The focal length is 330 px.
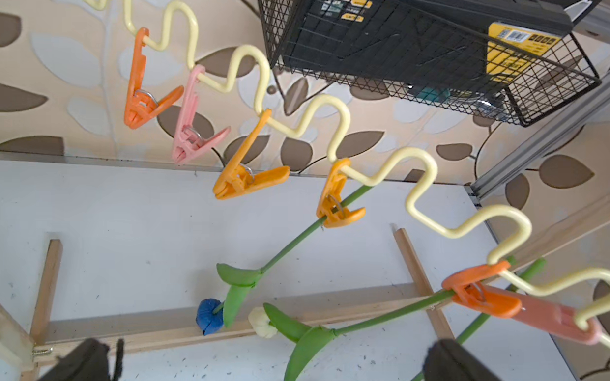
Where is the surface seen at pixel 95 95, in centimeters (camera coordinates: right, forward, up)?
(-30.6, 44.2, 12.9)

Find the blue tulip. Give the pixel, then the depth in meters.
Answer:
[209, 316], 0.396 meters

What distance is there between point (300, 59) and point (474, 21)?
14.4cm

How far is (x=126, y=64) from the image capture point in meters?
0.416

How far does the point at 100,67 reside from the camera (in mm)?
411

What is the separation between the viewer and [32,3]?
0.338 m

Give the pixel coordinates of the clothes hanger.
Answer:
(309,115)

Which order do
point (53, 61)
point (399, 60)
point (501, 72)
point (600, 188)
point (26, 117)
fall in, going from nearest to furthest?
point (399, 60) < point (501, 72) < point (53, 61) < point (26, 117) < point (600, 188)

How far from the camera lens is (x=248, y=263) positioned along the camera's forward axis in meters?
0.531

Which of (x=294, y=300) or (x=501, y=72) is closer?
(x=501, y=72)

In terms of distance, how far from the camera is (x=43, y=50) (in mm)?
379

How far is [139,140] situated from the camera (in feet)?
1.728

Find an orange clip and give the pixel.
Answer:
[339, 208]

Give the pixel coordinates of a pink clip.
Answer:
[555,318]

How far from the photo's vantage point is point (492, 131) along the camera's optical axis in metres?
0.751

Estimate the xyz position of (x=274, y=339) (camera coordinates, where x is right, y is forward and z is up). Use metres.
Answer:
(-0.048, 0.486, -0.200)

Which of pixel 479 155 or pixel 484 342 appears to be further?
pixel 479 155

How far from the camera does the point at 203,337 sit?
440mm

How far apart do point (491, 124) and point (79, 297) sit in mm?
799

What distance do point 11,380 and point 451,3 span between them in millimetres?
558

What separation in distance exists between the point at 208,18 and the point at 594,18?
0.572 metres
